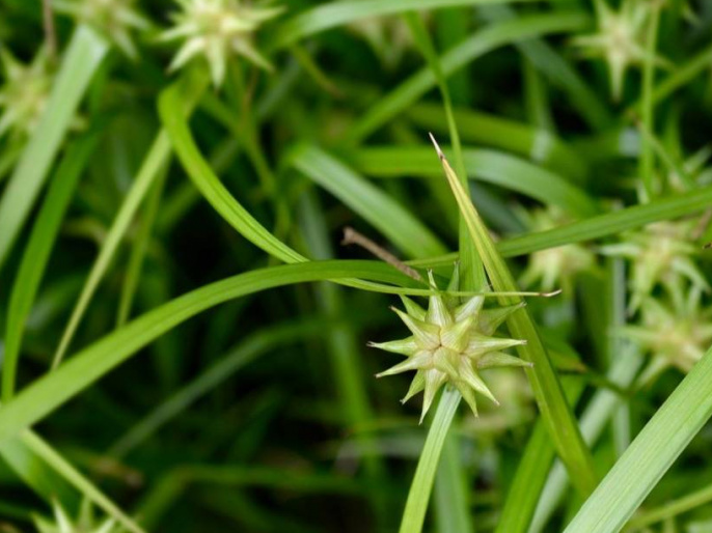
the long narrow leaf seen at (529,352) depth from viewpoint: 0.282 metres
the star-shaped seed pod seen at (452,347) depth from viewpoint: 0.267 metres
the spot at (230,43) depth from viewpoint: 0.343 metres
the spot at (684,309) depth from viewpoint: 0.339 metres
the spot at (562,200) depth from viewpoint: 0.361 metres
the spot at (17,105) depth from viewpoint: 0.365 metres
